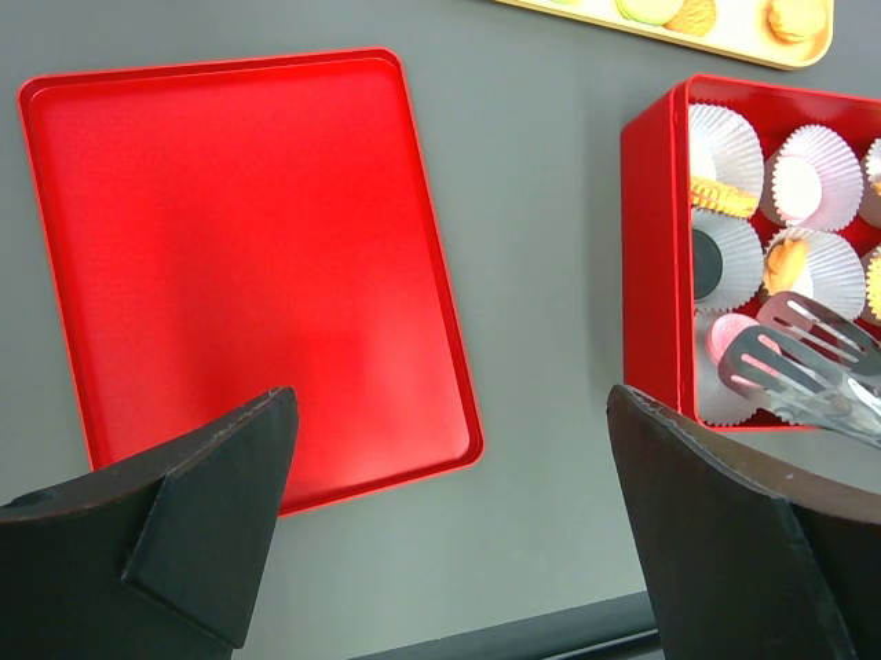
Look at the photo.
which way does the red lid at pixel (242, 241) need to move to get to the paper cup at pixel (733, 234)? left or right? Answer in JSON. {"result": "right"}
If the red box at pixel (655, 205) were picked up and set down at the red lid, which way would it have moved across the image: left or right? Answer in JSON. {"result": "left"}
